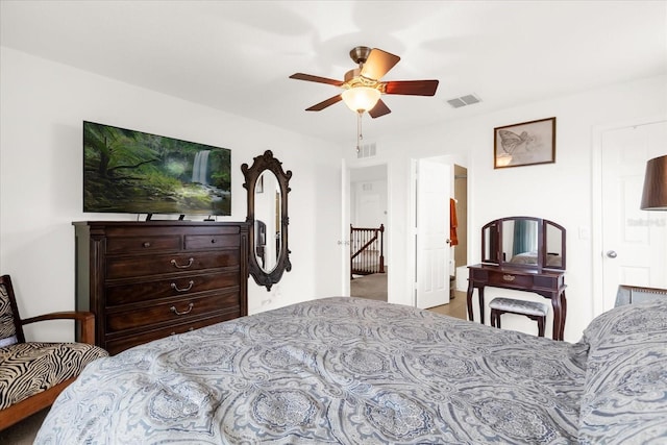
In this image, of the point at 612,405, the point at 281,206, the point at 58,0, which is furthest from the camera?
the point at 281,206

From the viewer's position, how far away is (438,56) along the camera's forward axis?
2369 millimetres

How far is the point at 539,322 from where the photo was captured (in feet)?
9.69

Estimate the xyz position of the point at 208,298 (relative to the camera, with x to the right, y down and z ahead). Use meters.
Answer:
(-1.10, 0.67, 2.84)

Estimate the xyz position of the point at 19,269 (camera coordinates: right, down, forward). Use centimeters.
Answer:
(-226, 34, 231)

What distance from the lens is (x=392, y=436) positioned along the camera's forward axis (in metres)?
0.78

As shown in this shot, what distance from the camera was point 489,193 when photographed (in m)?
3.58

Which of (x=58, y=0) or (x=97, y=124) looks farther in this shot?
(x=97, y=124)

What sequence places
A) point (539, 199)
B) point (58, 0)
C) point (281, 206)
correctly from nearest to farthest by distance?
point (58, 0) < point (539, 199) < point (281, 206)

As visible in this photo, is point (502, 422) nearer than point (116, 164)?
Yes

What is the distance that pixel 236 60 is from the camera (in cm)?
243

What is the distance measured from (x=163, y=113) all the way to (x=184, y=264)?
151 cm

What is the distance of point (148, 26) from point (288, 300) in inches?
127

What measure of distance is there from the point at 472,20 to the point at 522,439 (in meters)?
2.14

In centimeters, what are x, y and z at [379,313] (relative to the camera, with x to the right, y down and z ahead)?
(27, 52, 184)

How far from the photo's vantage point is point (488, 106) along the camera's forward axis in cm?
337

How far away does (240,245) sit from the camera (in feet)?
10.2

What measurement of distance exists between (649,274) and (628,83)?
1649mm

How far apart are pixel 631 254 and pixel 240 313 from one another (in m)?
3.53

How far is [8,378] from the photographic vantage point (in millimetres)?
1634

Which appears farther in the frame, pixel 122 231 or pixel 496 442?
pixel 122 231

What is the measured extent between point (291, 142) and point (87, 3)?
2.64 meters

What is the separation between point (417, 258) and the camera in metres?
4.32
